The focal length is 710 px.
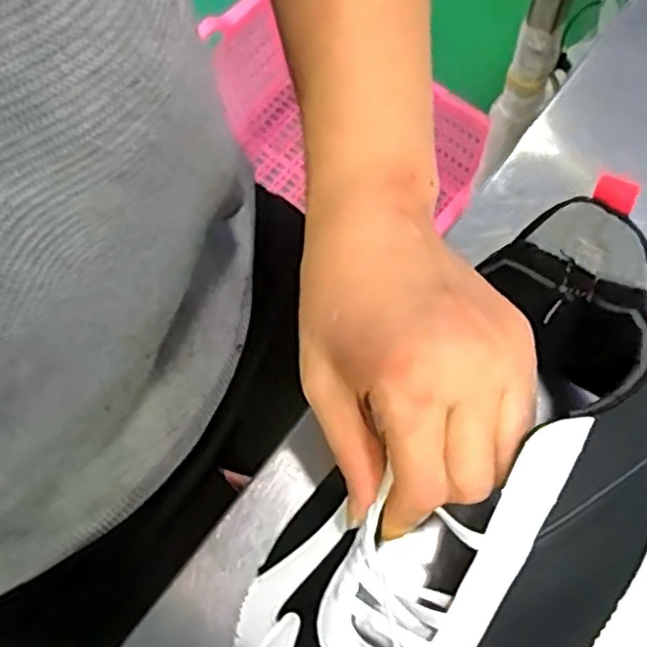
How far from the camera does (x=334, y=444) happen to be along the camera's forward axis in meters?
0.27

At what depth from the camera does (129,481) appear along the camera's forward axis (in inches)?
15.03

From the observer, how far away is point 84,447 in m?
0.33

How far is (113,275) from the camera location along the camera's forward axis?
0.787 feet

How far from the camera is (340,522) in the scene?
29.6 cm

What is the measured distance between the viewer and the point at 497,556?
24.0 centimetres

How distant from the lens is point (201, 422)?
0.41m

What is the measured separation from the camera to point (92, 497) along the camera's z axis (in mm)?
369

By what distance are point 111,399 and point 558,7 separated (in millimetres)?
606

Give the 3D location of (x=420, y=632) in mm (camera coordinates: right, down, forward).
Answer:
(36, 115, 246)

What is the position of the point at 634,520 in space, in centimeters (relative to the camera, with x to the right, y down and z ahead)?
(12.8, 8.1, 27.2)

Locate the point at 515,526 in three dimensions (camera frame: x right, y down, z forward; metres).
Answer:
(0.068, 0.073, 0.239)

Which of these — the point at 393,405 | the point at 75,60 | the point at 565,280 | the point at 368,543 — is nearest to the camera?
the point at 75,60

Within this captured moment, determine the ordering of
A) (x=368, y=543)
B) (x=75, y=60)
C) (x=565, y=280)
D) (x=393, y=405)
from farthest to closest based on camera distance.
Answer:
1. (x=565, y=280)
2. (x=368, y=543)
3. (x=393, y=405)
4. (x=75, y=60)

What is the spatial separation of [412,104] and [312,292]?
86mm

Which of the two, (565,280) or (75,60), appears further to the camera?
(565,280)

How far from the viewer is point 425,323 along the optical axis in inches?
9.20

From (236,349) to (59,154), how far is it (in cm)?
24.8

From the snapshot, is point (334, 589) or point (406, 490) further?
point (334, 589)

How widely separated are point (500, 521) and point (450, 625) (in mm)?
44

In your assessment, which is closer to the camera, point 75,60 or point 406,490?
point 75,60

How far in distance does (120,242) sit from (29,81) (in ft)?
0.20

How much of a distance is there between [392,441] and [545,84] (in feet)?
2.35
